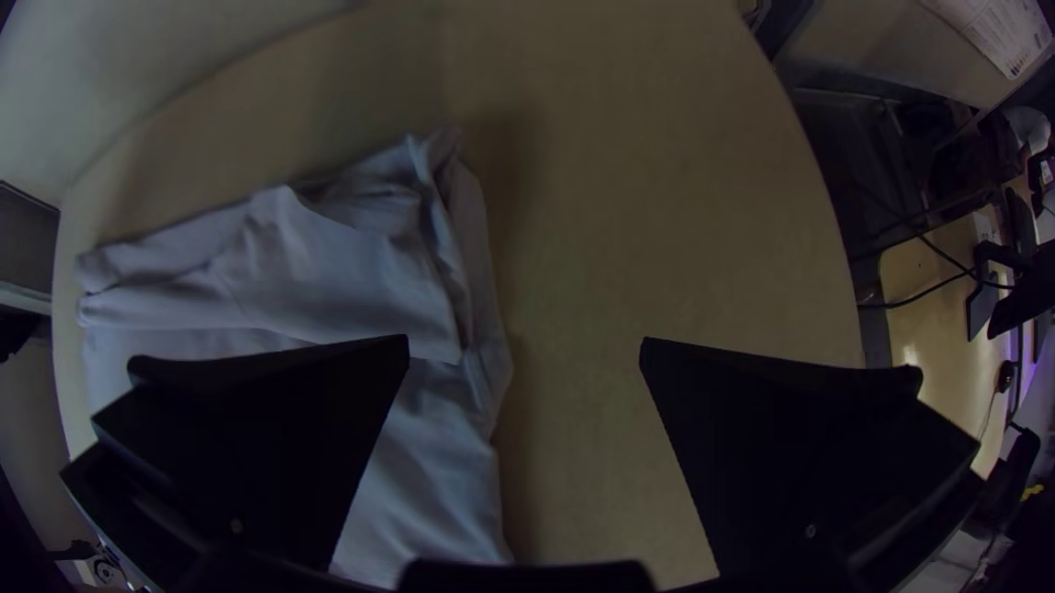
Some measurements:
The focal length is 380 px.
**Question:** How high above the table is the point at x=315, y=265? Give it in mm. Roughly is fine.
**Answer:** It's 17 mm up.

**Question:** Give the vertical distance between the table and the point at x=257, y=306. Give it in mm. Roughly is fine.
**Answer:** It's 21 mm up.

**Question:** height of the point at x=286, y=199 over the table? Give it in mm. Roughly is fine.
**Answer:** Its height is 26 mm.

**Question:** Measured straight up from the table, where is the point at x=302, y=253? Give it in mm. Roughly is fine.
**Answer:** Its height is 17 mm.

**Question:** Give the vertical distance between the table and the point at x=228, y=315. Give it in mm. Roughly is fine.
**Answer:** It's 19 mm up.

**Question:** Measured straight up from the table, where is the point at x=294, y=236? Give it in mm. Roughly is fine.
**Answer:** It's 19 mm up.

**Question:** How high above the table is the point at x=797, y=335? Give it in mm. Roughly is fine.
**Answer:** Its height is 0 mm.

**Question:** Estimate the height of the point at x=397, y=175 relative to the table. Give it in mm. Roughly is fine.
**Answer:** It's 18 mm up.

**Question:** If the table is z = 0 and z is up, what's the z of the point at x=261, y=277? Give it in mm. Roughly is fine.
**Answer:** It's 18 mm up.

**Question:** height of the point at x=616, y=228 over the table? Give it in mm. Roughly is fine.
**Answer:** It's 0 mm up.

